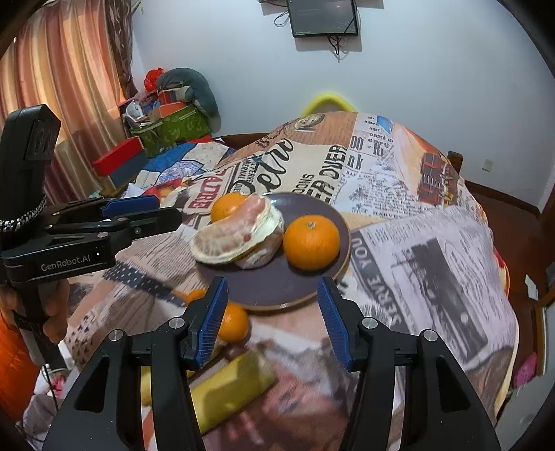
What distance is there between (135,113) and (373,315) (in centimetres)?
204.0

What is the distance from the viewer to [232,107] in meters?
1.46

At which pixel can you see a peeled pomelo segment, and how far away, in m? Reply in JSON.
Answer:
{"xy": [236, 239], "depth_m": 0.236}

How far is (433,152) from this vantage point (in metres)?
0.42

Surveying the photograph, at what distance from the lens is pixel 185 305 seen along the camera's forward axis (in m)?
0.23

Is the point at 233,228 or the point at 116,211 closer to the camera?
the point at 116,211

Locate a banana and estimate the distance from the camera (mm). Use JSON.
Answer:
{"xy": [229, 392], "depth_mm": 127}

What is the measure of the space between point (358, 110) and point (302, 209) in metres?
1.24

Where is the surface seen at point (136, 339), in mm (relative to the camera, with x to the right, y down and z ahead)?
(-54, 44, 66)

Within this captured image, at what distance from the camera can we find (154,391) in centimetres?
4.2

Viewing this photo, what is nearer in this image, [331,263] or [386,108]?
[331,263]

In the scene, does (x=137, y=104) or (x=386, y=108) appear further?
(x=137, y=104)

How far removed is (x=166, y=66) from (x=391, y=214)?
6.790ft

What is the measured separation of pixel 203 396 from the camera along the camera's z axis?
0.406ft

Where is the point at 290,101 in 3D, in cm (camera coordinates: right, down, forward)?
(13.5, -88.5, 128.1)

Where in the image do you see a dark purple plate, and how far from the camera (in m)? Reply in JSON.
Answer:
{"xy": [277, 283], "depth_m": 0.230}

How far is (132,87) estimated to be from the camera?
1368 mm

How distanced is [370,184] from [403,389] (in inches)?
13.17

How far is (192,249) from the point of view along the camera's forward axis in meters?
0.25

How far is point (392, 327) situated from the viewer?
0.17 metres
